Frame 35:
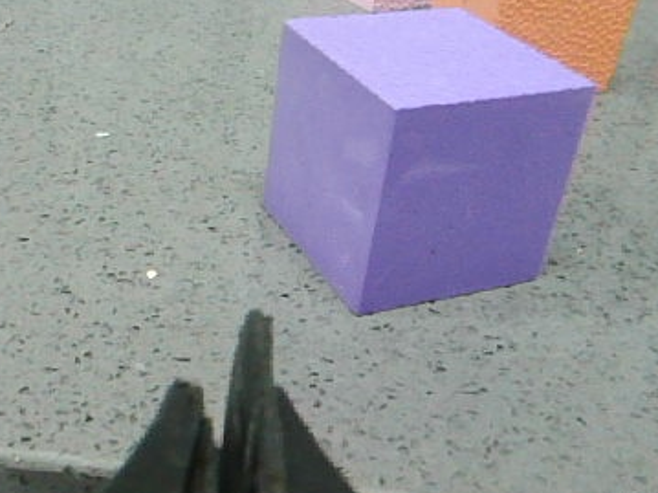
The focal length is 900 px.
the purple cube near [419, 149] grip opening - 0.083 metres.
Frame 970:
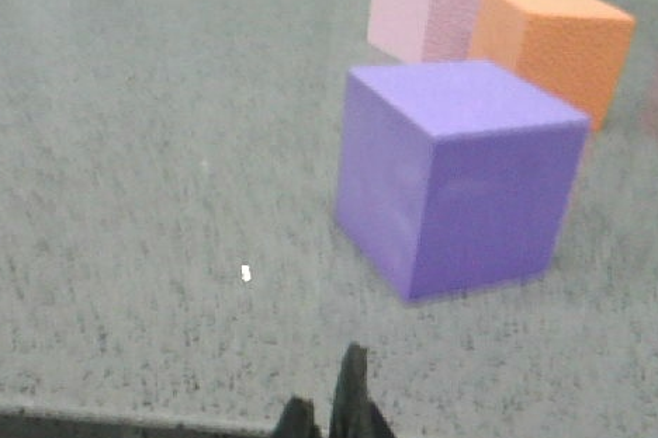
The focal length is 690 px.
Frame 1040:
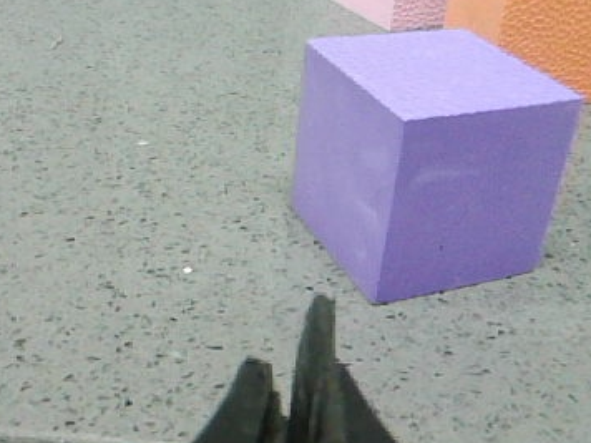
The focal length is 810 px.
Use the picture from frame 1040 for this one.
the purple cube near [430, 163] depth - 0.216 metres.
